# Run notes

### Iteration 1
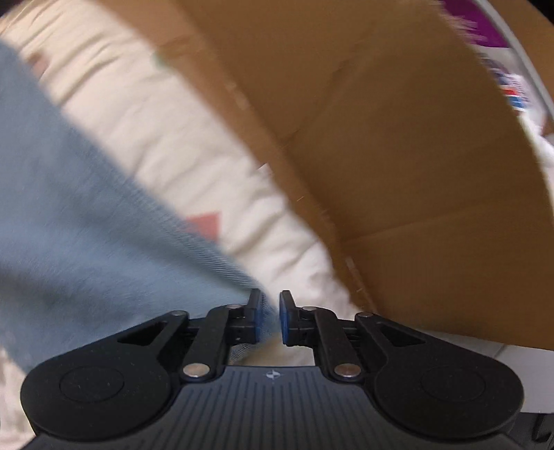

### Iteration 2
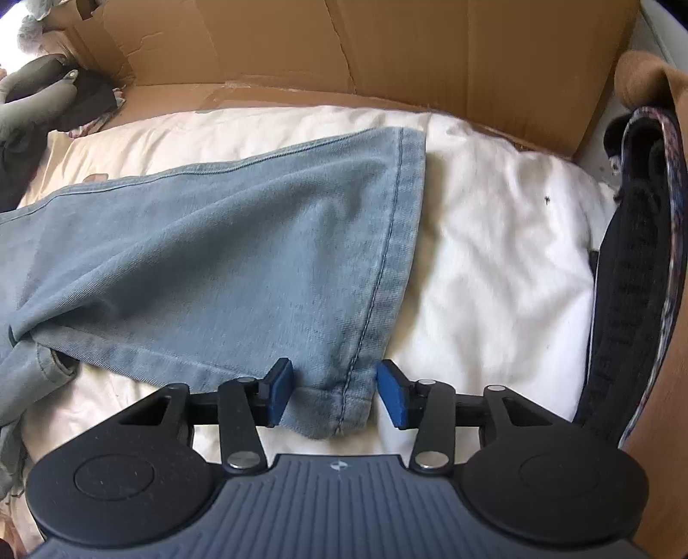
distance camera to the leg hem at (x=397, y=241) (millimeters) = 151
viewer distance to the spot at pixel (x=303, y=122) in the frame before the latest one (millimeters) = 209
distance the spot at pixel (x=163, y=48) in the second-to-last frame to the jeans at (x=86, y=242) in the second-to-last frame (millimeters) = 254
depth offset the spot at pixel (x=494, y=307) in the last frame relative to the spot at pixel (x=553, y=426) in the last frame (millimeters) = 101
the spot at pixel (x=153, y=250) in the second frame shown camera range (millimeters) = 165
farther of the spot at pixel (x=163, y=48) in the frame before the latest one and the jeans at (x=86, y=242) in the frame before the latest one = spot at pixel (x=163, y=48) in the frame before the latest one
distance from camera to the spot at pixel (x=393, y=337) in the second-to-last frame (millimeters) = 77
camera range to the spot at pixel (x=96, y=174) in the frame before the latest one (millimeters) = 166
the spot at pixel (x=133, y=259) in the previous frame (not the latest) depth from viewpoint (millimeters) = 164
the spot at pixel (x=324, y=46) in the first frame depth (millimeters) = 149
